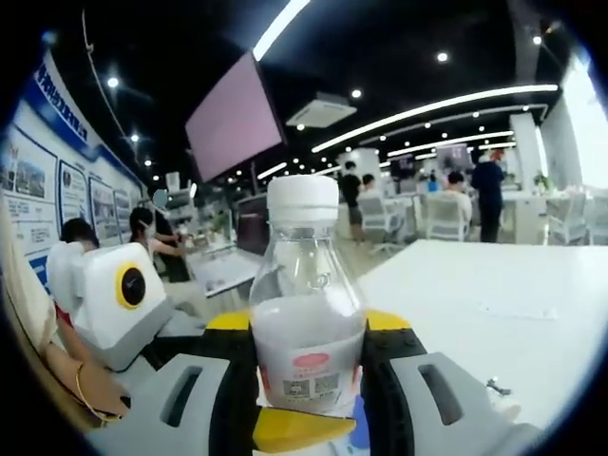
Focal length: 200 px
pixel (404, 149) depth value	474 cm
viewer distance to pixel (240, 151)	63 cm
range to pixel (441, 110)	340 cm
